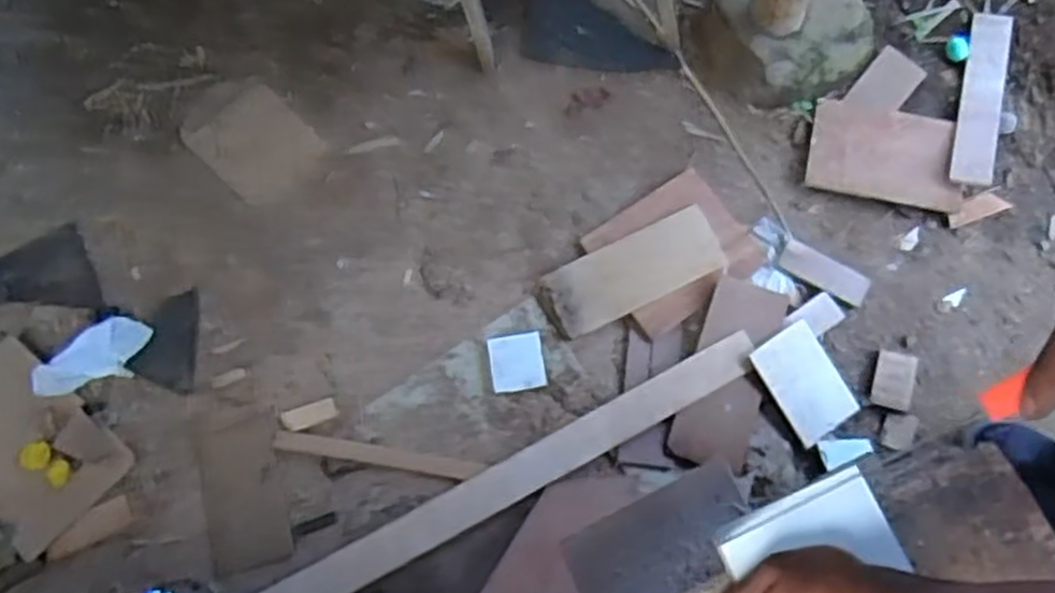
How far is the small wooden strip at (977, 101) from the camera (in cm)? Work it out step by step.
Opposite edges: (994, 13), (969, 186)
Actual span ≈ 32.5 cm
Apparent span = √((994 - 969)² + (186 - 13)²) = 175 px
Focal length ≈ 820 px
Depth = focal length × actual span / apparent span = 820 × 32.5 / 175 = 152.3 cm
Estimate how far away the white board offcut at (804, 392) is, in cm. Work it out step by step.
Opposite edges: (773, 336), (834, 430)
Actual span ≈ 18.5 cm
Apparent span = √((834 - 773)² + (430 - 336)²) = 112 px
Depth = focal length × actual span / apparent span = 820 × 18.5 / 112 = 135.4 cm
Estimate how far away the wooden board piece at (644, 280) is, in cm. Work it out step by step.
Opposite edges: (548, 309), (714, 232)
Actual span ≈ 31.7 cm
Apparent span = √((714 - 548)² + (309 - 232)²) = 183 px
Depth = focal length × actual span / apparent span = 820 × 31.7 / 183 = 142.0 cm
